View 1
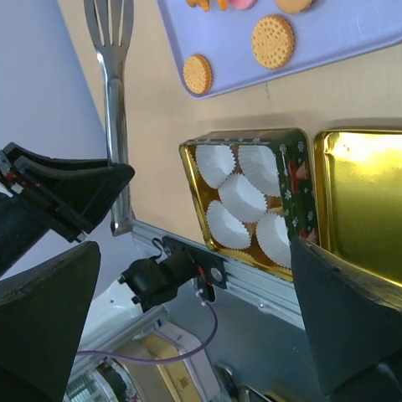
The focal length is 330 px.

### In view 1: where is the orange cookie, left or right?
right

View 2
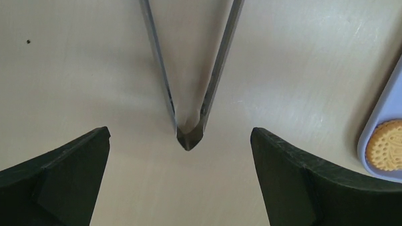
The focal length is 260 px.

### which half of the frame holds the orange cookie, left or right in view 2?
right

